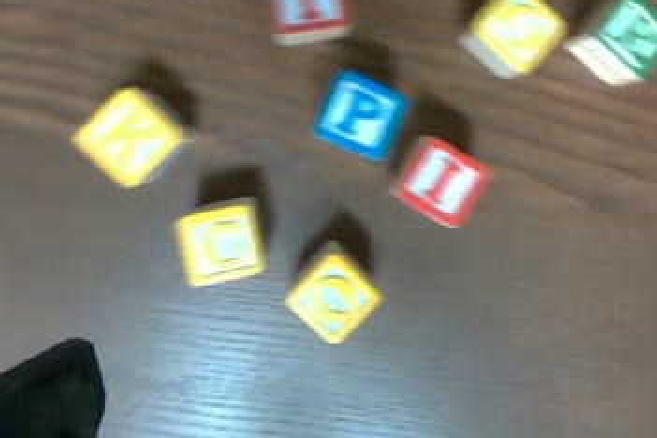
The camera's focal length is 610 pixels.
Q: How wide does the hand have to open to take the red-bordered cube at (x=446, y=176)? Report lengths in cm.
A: 3.4
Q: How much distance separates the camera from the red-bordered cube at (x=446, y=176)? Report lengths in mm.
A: 264
